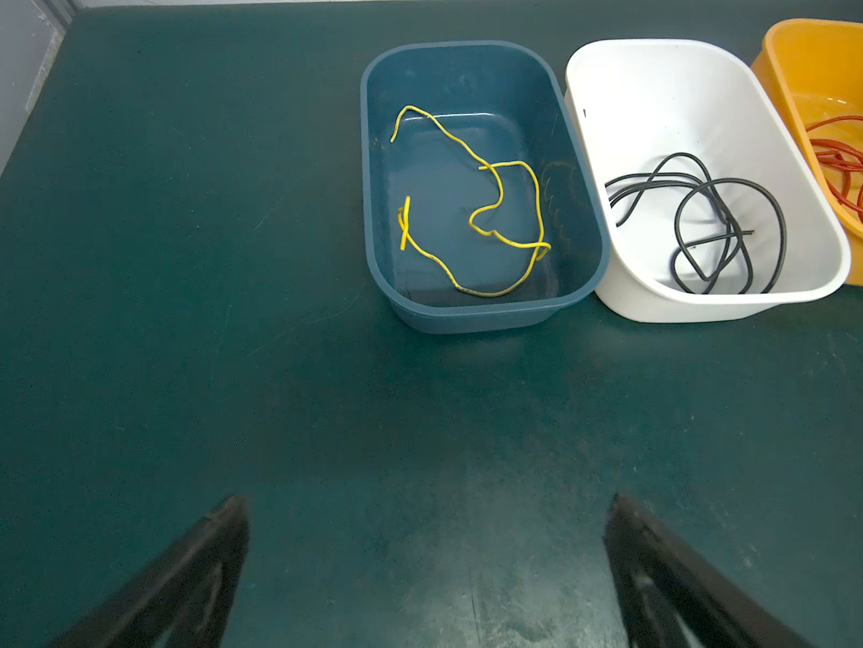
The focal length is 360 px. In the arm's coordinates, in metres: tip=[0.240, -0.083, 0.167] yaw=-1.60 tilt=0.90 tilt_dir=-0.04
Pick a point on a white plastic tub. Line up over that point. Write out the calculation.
White plastic tub: at (658, 98)
Where the gripper would land: (416, 505)
Error right in the image ≈ 0.242 m
Error up in the image ≈ 0.340 m
Image right, in the arm's axes = (cos(yaw), sin(yaw)) = (cos(-1.60), sin(-1.60)) = (-0.029, -1.000)
Image up, in the arm's axes = (-sin(yaw), cos(yaw)) = (1.000, -0.029)
Move = error right × image right + error up × image up = 0.242 × (-0.029, -1.000) + 0.340 × (1.000, -0.029) = (0.333, -0.252) m
New position = tip + move = (0.240, -0.083) + (0.333, -0.252) = (0.573, -0.335) m
Length of the move = √(0.333² + (-0.252)²) = 0.418 m
Already lined up (within 0.02 m)? 0.418 ≥ 0.02, so no
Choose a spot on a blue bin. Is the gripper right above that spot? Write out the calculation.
Blue bin: at (486, 86)
Where the gripper would land: (416, 505)
Error right in the image ≈ 0.066 m
Error up in the image ≈ 0.337 m
Image right, in the arm's axes = (cos(yaw), sin(yaw)) = (cos(-1.60), sin(-1.60)) = (-0.029, -1.000)
Image up, in the arm's axes = (-sin(yaw), cos(yaw)) = (1.000, -0.029)
Move = error right × image right + error up × image up = 0.066 × (-0.029, -1.000) + 0.337 × (1.000, -0.029) = (0.335, -0.076) m
New position = tip + move = (0.240, -0.083) + (0.335, -0.076) = (0.575, -0.159) m
Length of the move = √(0.335² + (-0.076)²) = 0.344 m
Lined up (within 0.02 m)? 0.344 ≥ 0.02, so no
